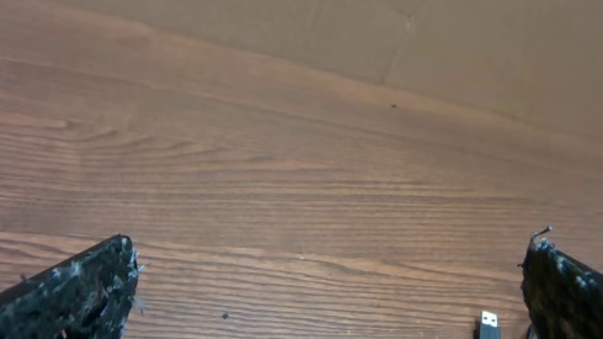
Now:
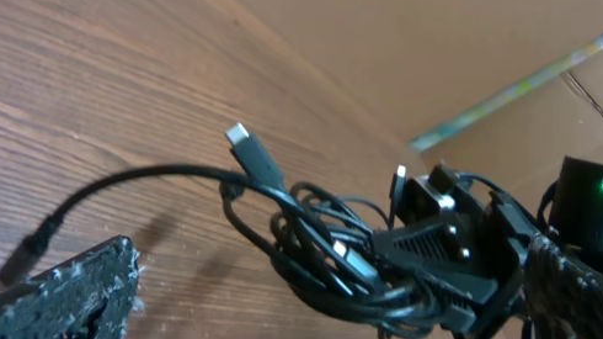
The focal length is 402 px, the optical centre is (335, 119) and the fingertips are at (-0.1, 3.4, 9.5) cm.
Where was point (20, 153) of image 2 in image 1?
[268, 283]
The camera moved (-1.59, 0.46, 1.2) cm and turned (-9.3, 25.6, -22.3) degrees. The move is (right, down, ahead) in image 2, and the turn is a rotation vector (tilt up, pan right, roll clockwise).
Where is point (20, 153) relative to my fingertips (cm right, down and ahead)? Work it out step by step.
Same point in image 1: (268, 283)
Lens distortion: small, but the point shifts too little to triangulate reliably
Depth by eye ≈ 22.8 cm
Right of the camera ≈ -18.2 cm
Down from the camera ≈ 2.0 cm
Offset = (right, down, depth) − fingertips = (-18.2, 2.0, 22.8) − (-0.1, 3.4, 9.5) = (-18.1, -1.4, 13.3) cm
Between the fingers? no
